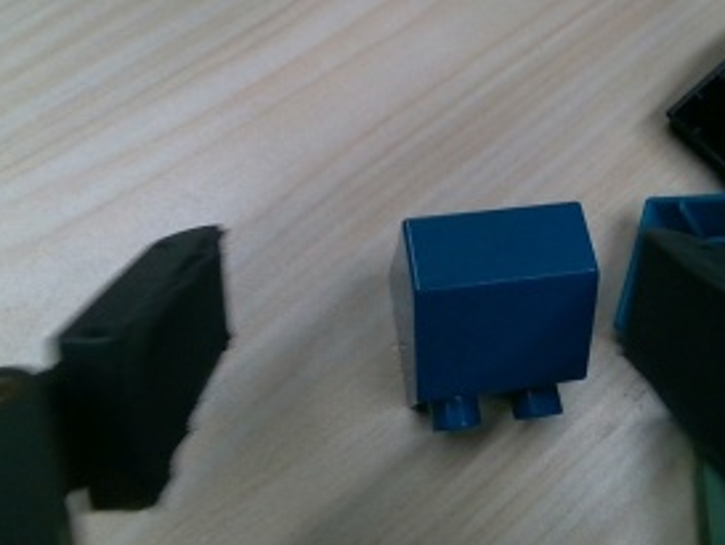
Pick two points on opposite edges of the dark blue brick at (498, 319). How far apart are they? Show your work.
True size ≈ 3.4 cm
Endpoints: (488, 210), (506, 395)
Apparent size = √((506 − 488)² + (395 − 210)²) = 186 px
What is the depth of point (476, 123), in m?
0.142
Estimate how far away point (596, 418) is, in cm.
11.8
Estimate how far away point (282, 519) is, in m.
0.109
